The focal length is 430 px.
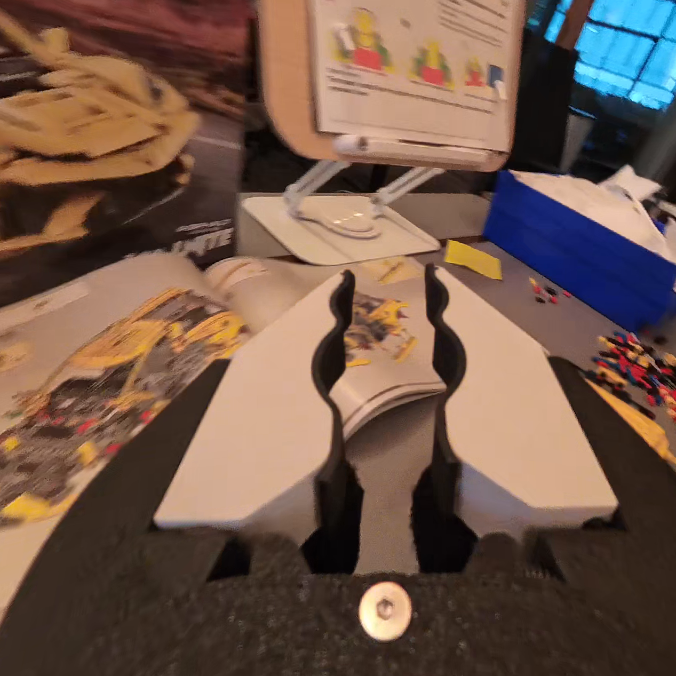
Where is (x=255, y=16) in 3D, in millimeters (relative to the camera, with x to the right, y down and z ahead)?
(-58, -240, 316)

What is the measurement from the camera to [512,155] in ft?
4.307

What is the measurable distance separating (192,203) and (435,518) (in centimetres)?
29.7

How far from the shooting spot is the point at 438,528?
245mm

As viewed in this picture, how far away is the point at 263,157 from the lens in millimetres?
2563

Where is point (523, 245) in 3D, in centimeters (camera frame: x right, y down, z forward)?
(27.7, -13.8, 59.3)

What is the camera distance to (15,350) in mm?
280

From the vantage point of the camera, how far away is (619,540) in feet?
0.189

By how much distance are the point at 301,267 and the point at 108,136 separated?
183mm

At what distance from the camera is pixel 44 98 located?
0.263 meters

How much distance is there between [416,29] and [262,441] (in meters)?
0.447

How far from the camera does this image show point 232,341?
28.3cm

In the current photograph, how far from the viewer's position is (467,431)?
0.075m

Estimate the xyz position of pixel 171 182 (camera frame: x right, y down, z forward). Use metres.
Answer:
(-0.122, -0.120, 0.340)

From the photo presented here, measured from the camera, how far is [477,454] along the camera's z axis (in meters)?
0.072
